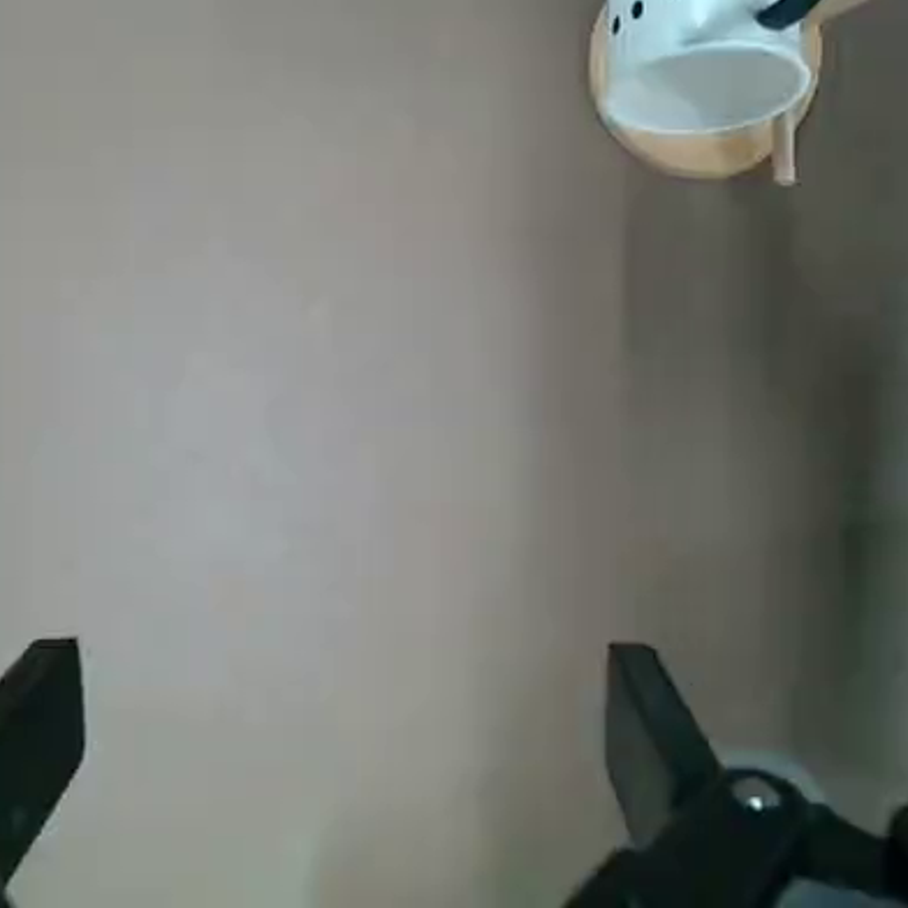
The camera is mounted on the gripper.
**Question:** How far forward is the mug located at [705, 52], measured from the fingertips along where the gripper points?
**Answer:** roughly 27.0 cm

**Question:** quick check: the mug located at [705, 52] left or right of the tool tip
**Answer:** right

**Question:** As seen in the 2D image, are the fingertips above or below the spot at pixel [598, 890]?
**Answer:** above

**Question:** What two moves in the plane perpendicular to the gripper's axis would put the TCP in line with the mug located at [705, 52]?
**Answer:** right by 14.1 cm / up by 15.8 cm

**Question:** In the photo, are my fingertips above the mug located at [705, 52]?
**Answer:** no

